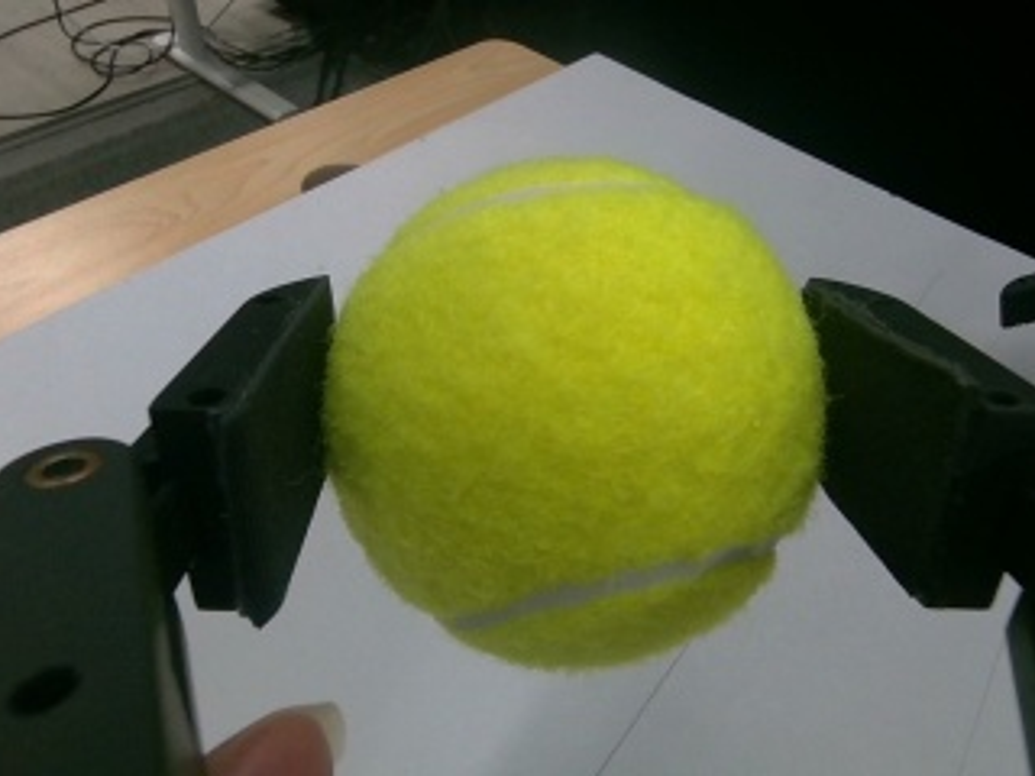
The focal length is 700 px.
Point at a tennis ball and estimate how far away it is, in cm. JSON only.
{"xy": [574, 399], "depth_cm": 7.9}
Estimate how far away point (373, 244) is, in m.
0.376
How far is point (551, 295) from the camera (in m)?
0.081
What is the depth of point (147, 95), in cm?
173.6
